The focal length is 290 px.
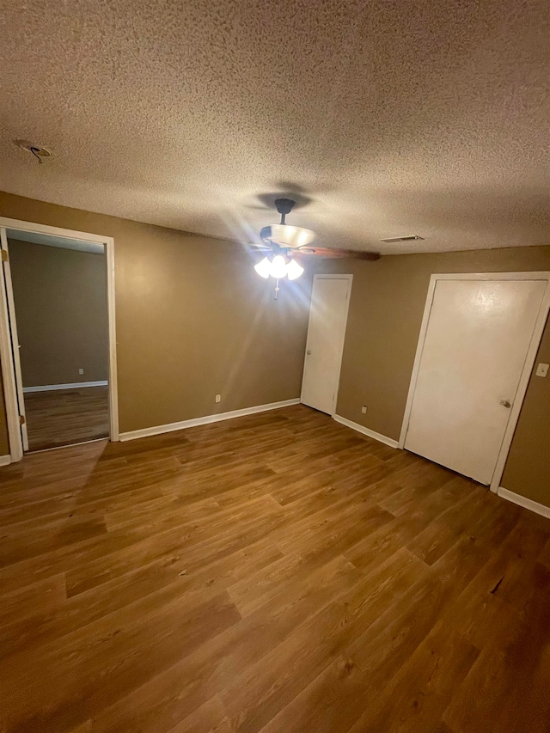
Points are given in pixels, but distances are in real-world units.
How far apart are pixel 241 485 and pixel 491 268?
3.22 metres

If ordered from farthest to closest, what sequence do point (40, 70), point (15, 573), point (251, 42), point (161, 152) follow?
point (15, 573) → point (161, 152) → point (40, 70) → point (251, 42)

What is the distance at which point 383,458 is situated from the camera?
3422 mm

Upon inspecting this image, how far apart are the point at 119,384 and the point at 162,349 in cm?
60

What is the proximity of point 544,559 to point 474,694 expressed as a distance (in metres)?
1.35

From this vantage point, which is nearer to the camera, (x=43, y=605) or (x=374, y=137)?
(x=374, y=137)

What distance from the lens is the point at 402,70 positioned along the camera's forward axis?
84 cm

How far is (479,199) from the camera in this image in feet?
5.54

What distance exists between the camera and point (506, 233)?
90.4 inches

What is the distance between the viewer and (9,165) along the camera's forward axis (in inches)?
68.6

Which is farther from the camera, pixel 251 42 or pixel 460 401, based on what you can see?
pixel 460 401

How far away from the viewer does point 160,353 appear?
3.39 meters

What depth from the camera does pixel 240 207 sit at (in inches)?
89.0

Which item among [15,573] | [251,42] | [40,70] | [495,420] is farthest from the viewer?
[495,420]

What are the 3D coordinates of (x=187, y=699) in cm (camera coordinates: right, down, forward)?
(-38, 144, 125)

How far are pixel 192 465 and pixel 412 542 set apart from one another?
6.75ft

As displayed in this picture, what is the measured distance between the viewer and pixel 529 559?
7.06 feet

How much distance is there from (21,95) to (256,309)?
3.06 meters

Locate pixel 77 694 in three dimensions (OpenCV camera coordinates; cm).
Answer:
(-84, 140, 123)

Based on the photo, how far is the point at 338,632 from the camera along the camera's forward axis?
1.56 metres

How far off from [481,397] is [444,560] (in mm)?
1678

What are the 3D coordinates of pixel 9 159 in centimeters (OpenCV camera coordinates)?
(-152, -119, 166)

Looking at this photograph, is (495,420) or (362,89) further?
(495,420)
